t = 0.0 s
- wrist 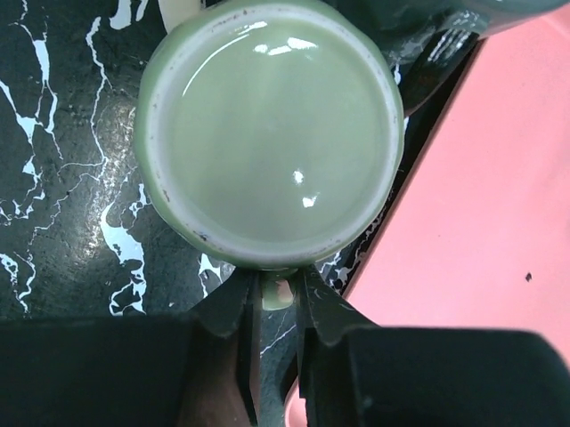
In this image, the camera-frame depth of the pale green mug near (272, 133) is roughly 3.7 in.
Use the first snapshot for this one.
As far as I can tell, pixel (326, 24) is 3.5 in from the camera.
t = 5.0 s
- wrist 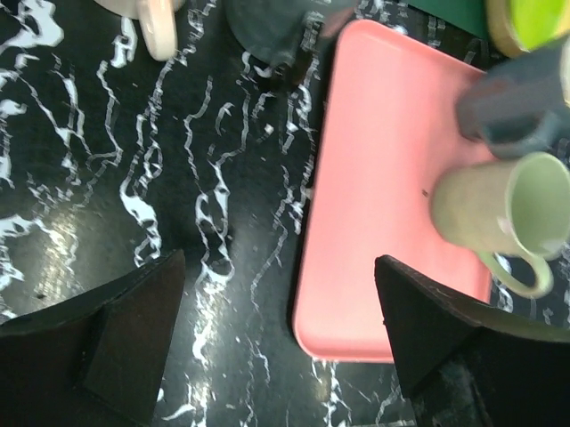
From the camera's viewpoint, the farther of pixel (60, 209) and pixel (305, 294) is pixel (305, 294).
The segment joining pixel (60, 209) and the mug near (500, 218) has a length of 13.0 in.
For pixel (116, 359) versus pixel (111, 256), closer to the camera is pixel (116, 359).
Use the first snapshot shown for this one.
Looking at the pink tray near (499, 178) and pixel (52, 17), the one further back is the pink tray near (499, 178).
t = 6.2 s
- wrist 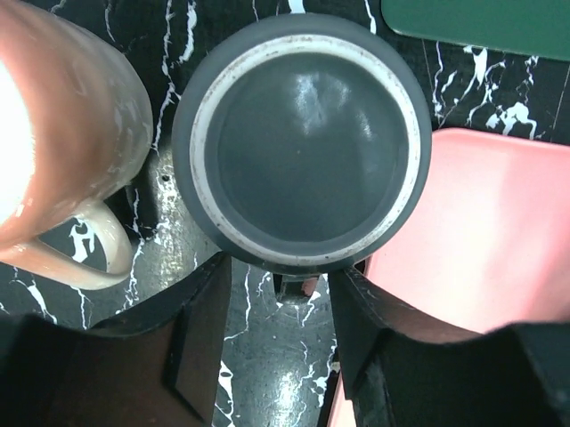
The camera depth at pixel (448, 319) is 9.0 in.
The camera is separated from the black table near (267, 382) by 9.3 in.
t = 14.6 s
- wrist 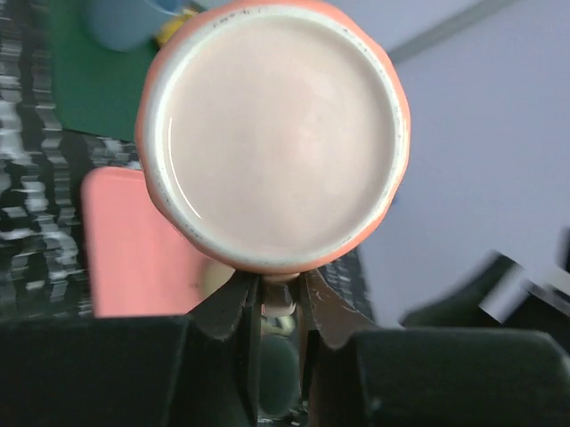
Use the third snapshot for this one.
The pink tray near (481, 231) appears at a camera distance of 8.3 in.
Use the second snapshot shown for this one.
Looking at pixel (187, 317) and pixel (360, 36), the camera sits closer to pixel (187, 317).
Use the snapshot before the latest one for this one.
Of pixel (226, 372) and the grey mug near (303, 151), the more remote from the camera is pixel (226, 372).
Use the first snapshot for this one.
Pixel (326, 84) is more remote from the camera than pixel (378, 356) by 2.1 in.
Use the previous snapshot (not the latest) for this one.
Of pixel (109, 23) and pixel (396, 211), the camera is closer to pixel (396, 211).
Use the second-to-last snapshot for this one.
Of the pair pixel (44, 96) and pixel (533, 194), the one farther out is pixel (533, 194).
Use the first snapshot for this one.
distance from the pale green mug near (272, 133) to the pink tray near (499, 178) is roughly 7.2 in
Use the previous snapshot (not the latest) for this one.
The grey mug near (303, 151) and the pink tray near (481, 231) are 6.1 in apart.
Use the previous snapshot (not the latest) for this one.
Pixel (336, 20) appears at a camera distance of 4.0 in.
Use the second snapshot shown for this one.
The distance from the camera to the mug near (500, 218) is 10.9 in.
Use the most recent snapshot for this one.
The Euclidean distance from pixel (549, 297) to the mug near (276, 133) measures 11.7 in.
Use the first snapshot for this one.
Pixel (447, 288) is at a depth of 9.0 in.
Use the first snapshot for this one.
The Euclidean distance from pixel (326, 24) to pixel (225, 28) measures 1.0 in.
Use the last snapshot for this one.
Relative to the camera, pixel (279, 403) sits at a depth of 15.6 in.
